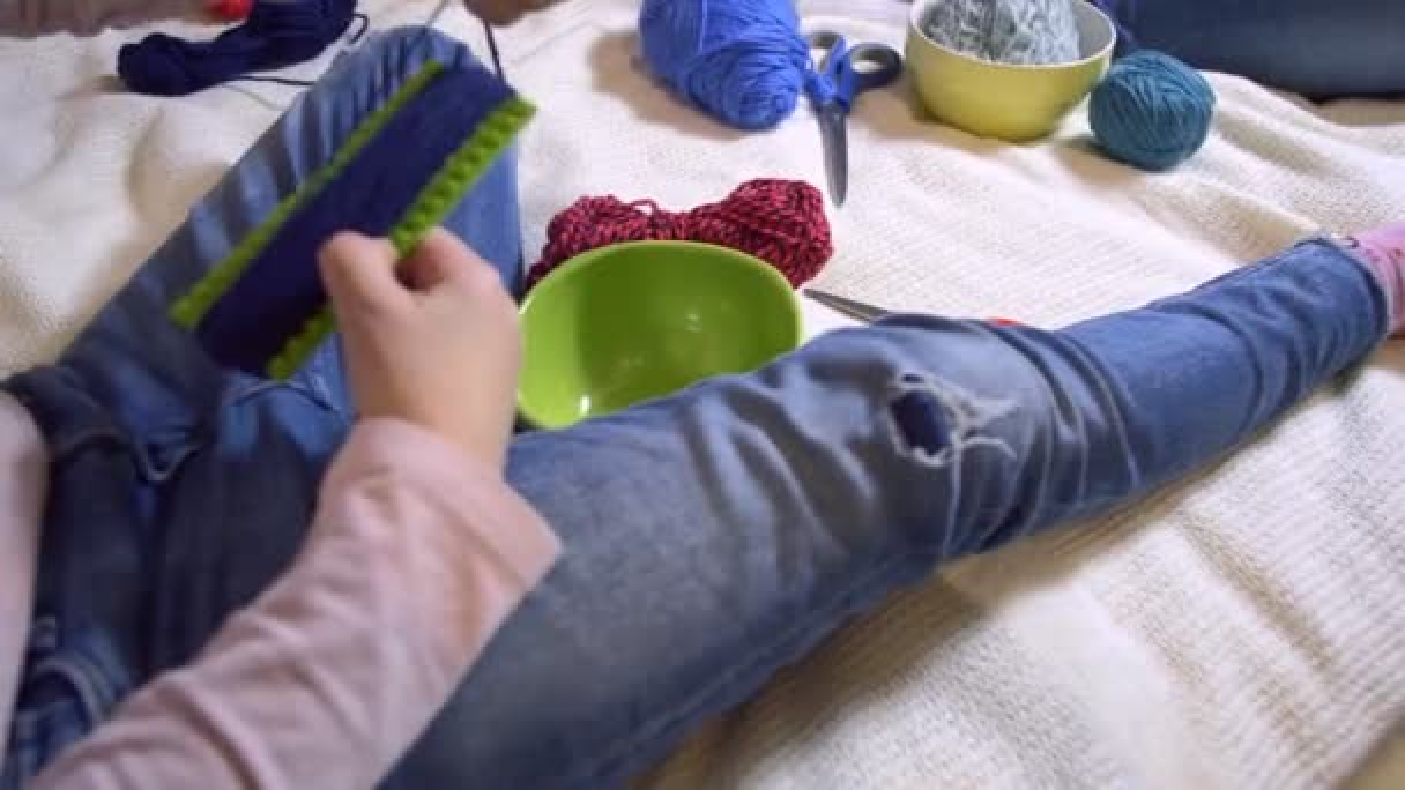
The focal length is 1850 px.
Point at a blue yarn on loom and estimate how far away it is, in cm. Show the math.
Pixel: (345, 209)
Edges: (213, 356), (486, 72)
Size in pixels = sqrt((486 - 213)^2 + (356 - 72)^2) = 394 px
True size ≈ 18.9 cm
Distance = focal length * true size / size in pixels = 1850 * 18.9 / 394 = 88.7 cm
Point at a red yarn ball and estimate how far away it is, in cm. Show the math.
Pixel: (722, 225)
Edges: (546, 232), (828, 225)
Size in pixels = sqrt((828 - 546)^2 + (232 - 225)^2) = 282 px
True size ≈ 17.1 cm
Distance = focal length * true size / size in pixels = 1850 * 17.1 / 282 = 112.2 cm
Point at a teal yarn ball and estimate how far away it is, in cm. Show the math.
Pixel: (1151, 112)
Edges: (1089, 112), (1214, 112)
Size in pixels = 1214 - 1089 = 125 px
True size ≈ 8.1 cm
Distance = focal length * true size / size in pixels = 1850 * 8.1 / 125 = 119.9 cm
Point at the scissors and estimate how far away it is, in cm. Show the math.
Pixel: (842, 93)
Edges: (835, 204), (856, 45)
Size in pixels = sqrt((856 - 835)^2 + (204 - 45)^2) = 160 px
True size ≈ 11.2 cm
Distance = focal length * true size / size in pixels = 1850 * 11.2 / 160 = 129.5 cm
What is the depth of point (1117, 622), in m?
0.958
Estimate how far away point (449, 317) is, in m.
0.834
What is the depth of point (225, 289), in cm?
87.6
